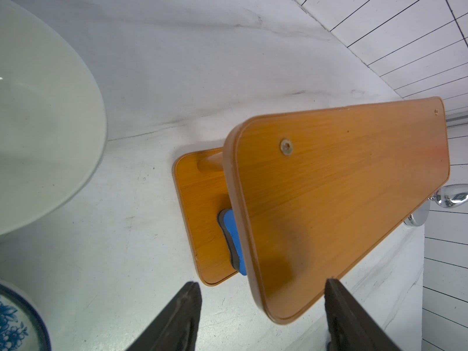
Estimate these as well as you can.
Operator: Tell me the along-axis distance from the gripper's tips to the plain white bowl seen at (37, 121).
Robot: Around 86 mm to go.
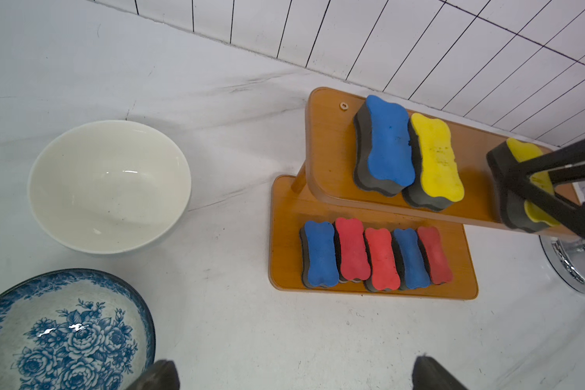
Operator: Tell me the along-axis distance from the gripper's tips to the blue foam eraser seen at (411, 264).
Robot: Around 194 mm to go.
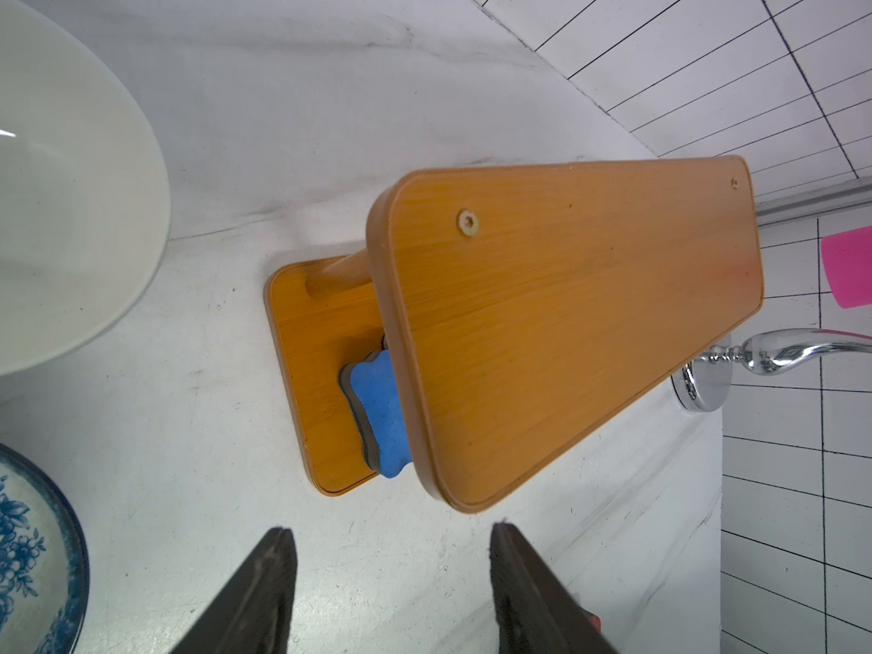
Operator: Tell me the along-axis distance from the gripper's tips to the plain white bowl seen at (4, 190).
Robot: Around 108 mm to go.
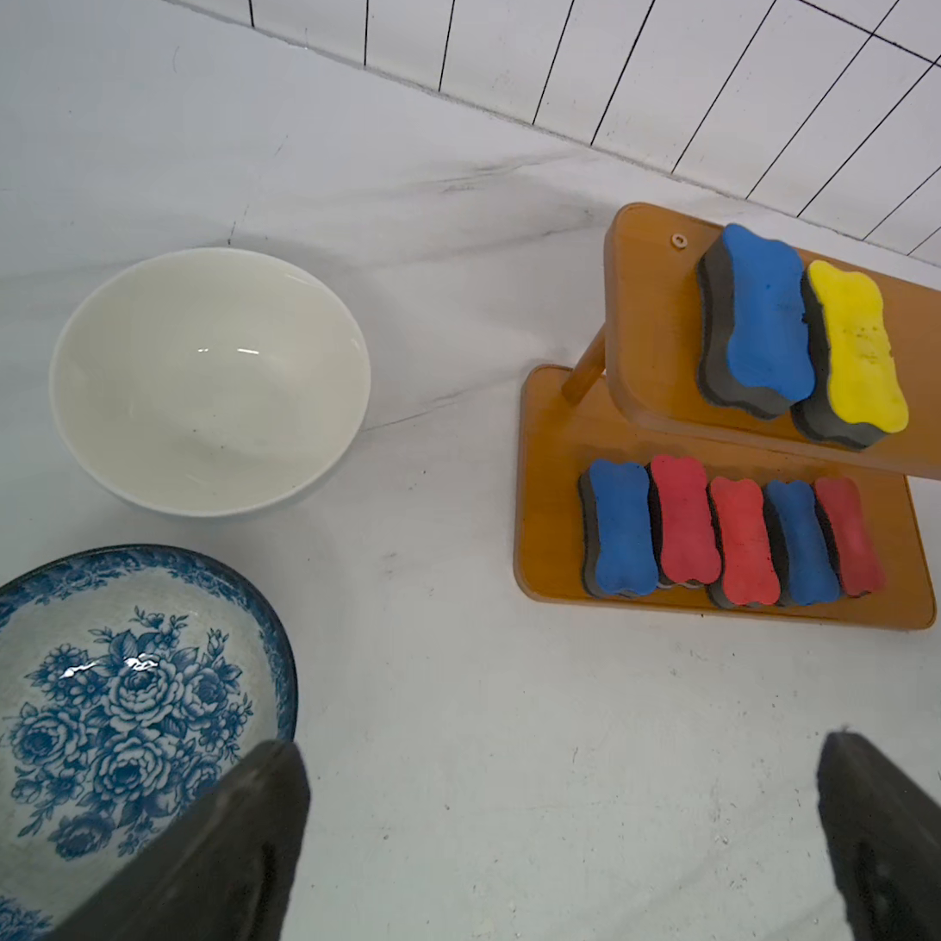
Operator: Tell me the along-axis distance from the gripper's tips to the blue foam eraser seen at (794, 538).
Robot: Around 218 mm to go.
